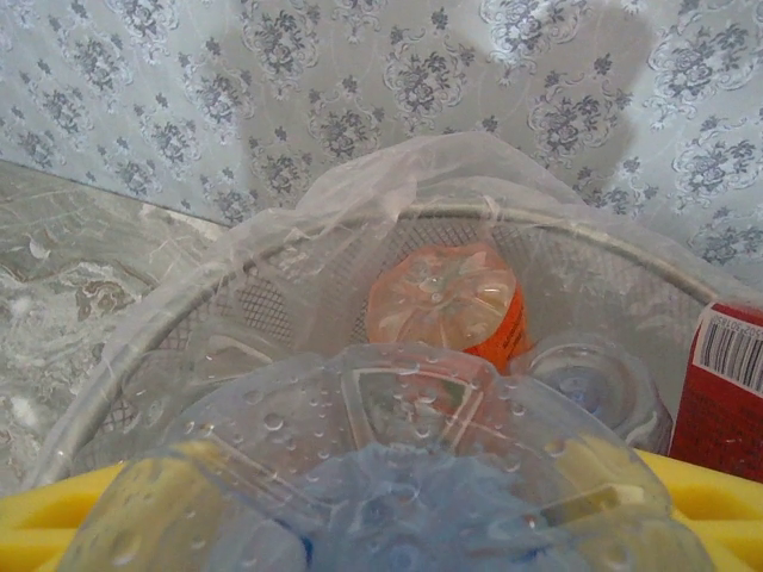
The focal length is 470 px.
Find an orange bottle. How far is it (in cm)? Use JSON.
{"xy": [444, 298], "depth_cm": 17.9}
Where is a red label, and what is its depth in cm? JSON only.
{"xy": [721, 381], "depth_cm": 13.7}
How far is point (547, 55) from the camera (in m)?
0.320
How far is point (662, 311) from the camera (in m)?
0.198
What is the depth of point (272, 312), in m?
0.174
